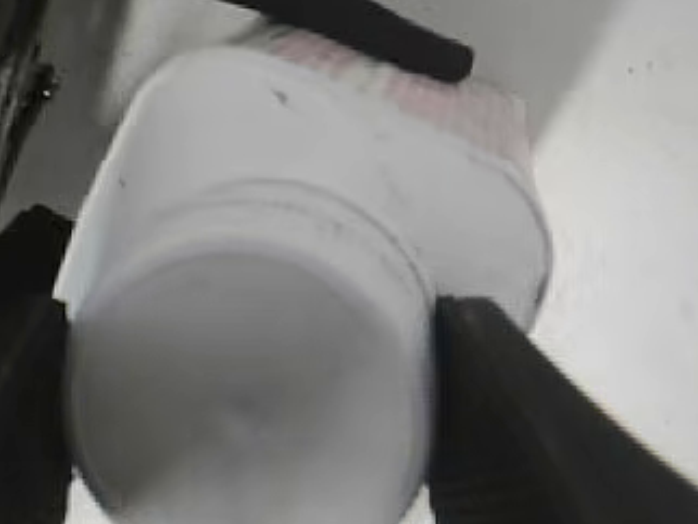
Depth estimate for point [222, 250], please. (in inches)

3.7 in

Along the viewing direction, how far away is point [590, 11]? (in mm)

206 mm

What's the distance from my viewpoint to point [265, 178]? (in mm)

108 mm

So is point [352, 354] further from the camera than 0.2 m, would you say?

No

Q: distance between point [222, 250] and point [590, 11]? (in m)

0.134 m

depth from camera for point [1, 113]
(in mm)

174 mm

